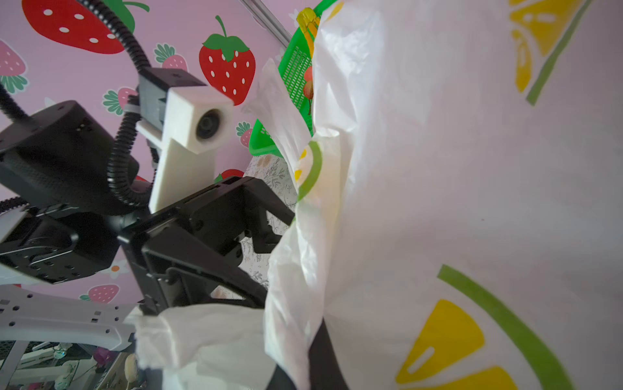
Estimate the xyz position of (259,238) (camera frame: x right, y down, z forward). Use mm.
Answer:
(-43, 41, 196)

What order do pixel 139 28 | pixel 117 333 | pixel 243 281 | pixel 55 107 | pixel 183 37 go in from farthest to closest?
pixel 183 37
pixel 139 28
pixel 117 333
pixel 55 107
pixel 243 281

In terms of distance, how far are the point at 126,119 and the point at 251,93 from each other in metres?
0.654

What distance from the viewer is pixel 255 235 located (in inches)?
7.76

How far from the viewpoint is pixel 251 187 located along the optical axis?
18.1 cm

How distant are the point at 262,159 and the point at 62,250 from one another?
0.504 m

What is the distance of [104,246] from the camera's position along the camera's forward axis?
0.200m

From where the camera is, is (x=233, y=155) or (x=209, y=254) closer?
(x=209, y=254)

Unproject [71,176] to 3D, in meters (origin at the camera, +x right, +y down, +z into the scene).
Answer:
(-0.160, -0.008, 0.148)

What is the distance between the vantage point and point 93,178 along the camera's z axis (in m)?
0.156

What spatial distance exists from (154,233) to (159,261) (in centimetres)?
1.6

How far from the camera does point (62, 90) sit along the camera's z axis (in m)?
0.511

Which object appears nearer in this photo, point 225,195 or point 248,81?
point 225,195

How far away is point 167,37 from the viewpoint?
1.928ft

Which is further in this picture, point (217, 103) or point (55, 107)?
point (55, 107)

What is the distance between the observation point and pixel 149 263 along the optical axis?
12.1 centimetres

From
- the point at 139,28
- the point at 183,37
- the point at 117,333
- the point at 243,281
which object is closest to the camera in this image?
the point at 243,281

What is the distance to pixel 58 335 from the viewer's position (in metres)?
0.331

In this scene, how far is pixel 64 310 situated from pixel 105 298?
0.398m

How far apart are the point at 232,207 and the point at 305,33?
0.497 metres

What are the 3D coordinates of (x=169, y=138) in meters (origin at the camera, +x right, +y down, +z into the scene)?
(-0.078, -0.027, 0.124)

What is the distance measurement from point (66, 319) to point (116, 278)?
14.76 inches

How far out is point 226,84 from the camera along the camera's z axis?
0.689 m
